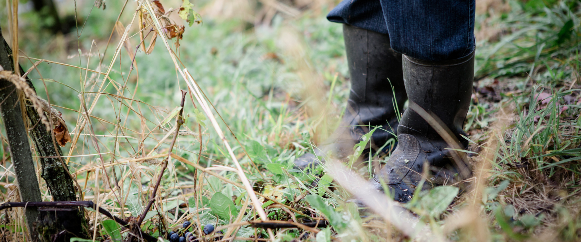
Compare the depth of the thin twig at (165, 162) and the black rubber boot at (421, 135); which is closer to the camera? Closer: the thin twig
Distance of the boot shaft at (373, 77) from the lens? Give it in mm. Close to 811 millimetres.
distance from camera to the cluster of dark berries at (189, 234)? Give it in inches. I'd say 23.6 inches.
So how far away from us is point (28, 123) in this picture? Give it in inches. Approximately 20.4 inches.
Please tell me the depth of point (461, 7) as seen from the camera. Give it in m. Close to 0.561 metres.
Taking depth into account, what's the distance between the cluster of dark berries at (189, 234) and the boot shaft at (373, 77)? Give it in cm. About 50.8 centimetres.
